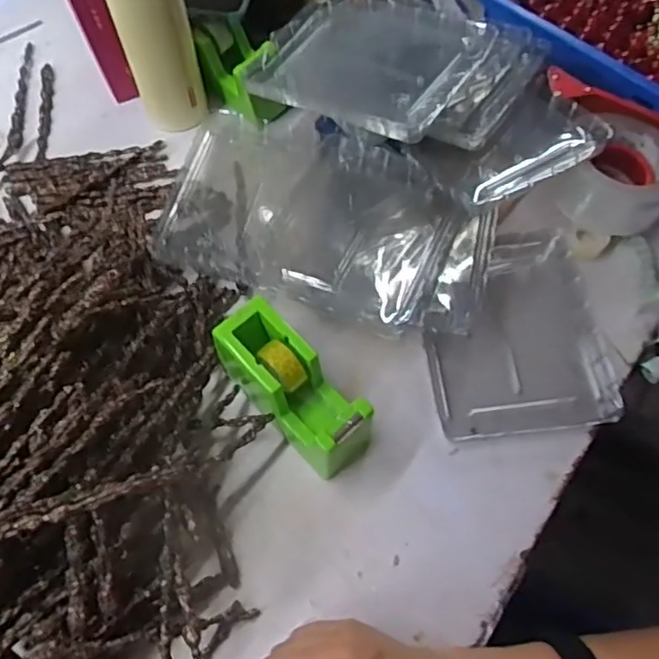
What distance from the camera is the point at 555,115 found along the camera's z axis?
1.844ft

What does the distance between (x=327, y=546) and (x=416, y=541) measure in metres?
0.068

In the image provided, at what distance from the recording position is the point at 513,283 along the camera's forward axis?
0.556 metres

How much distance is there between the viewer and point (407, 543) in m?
0.463

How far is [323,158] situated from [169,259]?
0.594 feet

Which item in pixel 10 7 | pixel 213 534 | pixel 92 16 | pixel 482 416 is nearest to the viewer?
pixel 213 534

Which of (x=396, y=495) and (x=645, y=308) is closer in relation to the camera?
(x=396, y=495)

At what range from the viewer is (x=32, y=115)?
62.7 cm

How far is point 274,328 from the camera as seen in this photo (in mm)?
457

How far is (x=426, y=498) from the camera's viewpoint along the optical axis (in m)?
0.482

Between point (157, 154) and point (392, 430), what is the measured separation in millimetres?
358

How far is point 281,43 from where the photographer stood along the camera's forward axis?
57.1cm

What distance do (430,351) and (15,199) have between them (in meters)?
0.416

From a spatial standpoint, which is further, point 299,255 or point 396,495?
point 299,255

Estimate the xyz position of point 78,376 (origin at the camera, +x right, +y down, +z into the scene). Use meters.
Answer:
(-0.181, 0.034, 0.440)

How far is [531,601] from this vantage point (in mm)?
900

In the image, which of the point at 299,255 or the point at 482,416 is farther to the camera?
the point at 299,255

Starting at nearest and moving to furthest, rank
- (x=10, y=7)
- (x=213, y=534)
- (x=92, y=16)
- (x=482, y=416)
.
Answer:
(x=213, y=534) < (x=482, y=416) < (x=92, y=16) < (x=10, y=7)

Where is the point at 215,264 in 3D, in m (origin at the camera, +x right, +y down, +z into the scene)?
(-0.103, -0.058, 0.551)

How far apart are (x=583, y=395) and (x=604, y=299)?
0.302 ft

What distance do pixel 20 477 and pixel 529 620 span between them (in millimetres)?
807

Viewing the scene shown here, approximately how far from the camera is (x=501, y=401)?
0.510 m

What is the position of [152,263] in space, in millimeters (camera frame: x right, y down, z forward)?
(-154, -58, 532)
